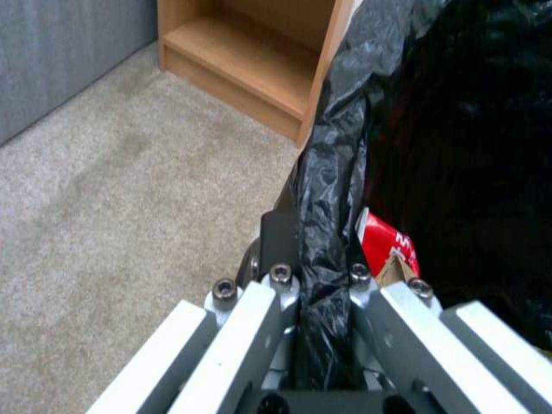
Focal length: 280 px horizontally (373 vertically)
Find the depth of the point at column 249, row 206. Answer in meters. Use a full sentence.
From where the picture was taken, the point at column 249, row 206 is about 0.535 m away.
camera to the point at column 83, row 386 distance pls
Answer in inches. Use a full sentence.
Looking through the camera, the point at column 83, row 386 is about 12.8 in away.
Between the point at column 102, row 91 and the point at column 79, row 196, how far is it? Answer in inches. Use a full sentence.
A straight line from the point at column 79, row 196 to the point at column 102, row 91 would be 9.4 in long.
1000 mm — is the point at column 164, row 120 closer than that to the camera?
yes
